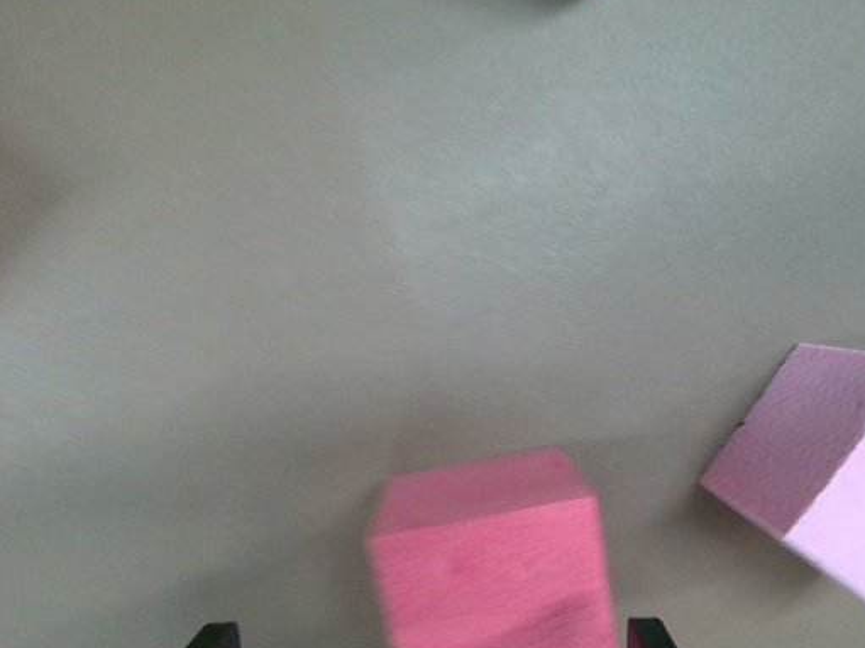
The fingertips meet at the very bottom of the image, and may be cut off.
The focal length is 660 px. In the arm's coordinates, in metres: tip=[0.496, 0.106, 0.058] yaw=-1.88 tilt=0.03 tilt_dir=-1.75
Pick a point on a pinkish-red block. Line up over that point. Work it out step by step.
Pinkish-red block: at (486, 552)
Going straight down, the gripper lands at: (435, 618)
Gap right in the picture ≈ 0.014 m
Gap up in the picture ≈ 0.017 m
Picture right, in the arm's axes = (cos(yaw), sin(yaw)) = (cos(-1.88), sin(-1.88)) = (-0.304, -0.953)
Picture up, in the arm's axes = (-sin(yaw), cos(yaw)) = (0.953, -0.304)
Move = gap right × picture right + gap up × picture up = 0.014 × (-0.304, -0.953) + 0.017 × (0.953, -0.304) = (0.012, -0.019) m
Target = tip + move = (0.496, 0.106) + (0.012, -0.019) = (0.508, 0.087) m
Length of the move = √(0.012² + (-0.019)²) = 0.022 m
Lined up before moving (within 0.02 m)? 0.022 ≥ 0.02, so no
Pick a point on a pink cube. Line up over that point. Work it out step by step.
Pink cube: at (864, 459)
Going straight down, the gripper lands at: (435, 618)
Gap right in the picture ≈ 0.115 m
Gap up in the picture ≈ 0.039 m
Picture right, in the arm's axes = (cos(yaw), sin(yaw)) = (cos(-1.88), sin(-1.88)) = (-0.304, -0.953)
Picture up, in the arm's axes = (-sin(yaw), cos(yaw)) = (0.953, -0.304)
Move = gap right × picture right + gap up × picture up = 0.115 × (-0.304, -0.953) + 0.039 × (0.953, -0.304) = (0.002, -0.121) m
Target = tip + move = (0.496, 0.106) + (0.002, -0.121) = (0.498, -0.015) m
Length of the move = √(0.002² + (-0.121)²) = 0.121 m
Lined up before moving (within 0.02 m)? 0.121 ≥ 0.02, so no
